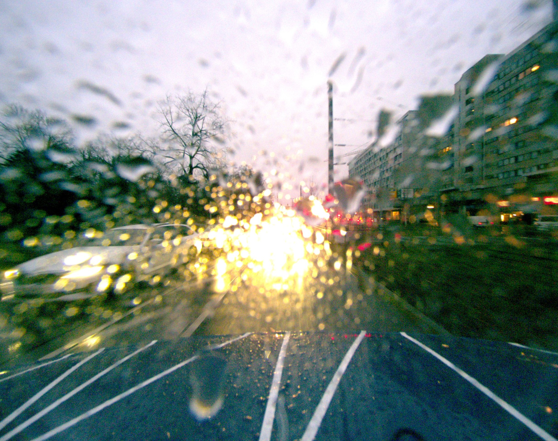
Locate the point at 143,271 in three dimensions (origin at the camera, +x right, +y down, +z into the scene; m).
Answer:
(-3.20, 1.21, 5.47)

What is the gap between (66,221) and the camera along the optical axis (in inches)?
882

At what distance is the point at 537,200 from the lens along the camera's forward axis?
29.7 m

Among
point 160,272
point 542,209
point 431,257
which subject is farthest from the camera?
point 542,209

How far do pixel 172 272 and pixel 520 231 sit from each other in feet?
78.5

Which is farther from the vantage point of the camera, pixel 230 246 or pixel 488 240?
pixel 488 240

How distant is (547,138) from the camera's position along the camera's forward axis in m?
38.0

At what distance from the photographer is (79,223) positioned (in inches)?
1112

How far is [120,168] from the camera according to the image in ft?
79.7

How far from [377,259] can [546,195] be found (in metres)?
39.7

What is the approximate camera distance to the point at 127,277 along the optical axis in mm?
4927

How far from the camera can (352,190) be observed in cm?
4414

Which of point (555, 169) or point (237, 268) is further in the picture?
point (555, 169)

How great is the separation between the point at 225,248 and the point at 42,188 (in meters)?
23.6

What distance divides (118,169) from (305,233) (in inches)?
820

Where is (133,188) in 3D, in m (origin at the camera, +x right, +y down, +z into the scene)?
(-16.30, -3.56, 25.98)

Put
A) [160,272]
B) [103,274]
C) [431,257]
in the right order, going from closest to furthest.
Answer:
[103,274] < [160,272] < [431,257]

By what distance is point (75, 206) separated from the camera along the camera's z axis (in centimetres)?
2532

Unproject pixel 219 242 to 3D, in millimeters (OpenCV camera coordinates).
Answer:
(-2826, 1057, 10953)

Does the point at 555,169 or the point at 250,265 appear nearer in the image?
the point at 250,265

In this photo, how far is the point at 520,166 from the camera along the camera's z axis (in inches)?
1682

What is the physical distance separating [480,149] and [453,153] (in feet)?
32.1

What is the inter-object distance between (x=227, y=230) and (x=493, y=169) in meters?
64.2
